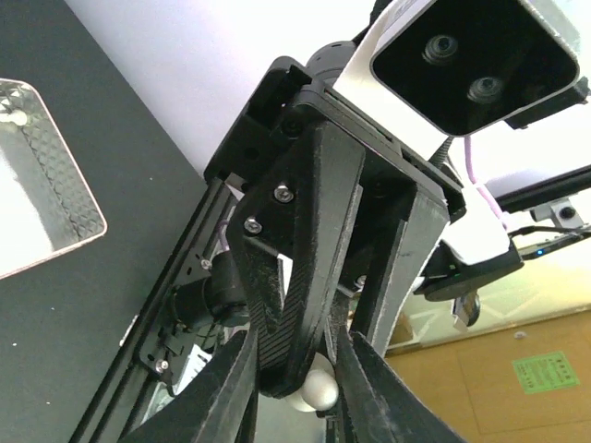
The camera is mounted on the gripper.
Q: Which sits further from the lens, the spot at pixel column 355, row 342 or the spot at pixel column 54, row 127?
A: The spot at pixel column 54, row 127
Q: Please determine how far apart the spot at pixel column 449, row 57 and the spot at pixel column 54, row 127 are. Round it.
A: 0.40 m
Q: Looking from the camera, how much further away is the spot at pixel column 1, row 329 than the spot at pixel column 449, row 57? Round it.
A: 0.21 m
Q: Please determine whether the spot at pixel column 382, row 221 is closer to the camera than the spot at pixel column 441, row 400.
A: Yes
Q: How far are the spot at pixel column 441, row 400 and the spot at pixel column 355, row 342 from each other? Round it.
A: 3.76 m
Q: What's the range from the camera to the spot at pixel column 88, row 260? Round it.
A: 0.41 m
Q: For the log: distance between the spot at pixel column 1, row 329 and the spot at pixel column 382, row 221? Round it.
A: 0.35 m
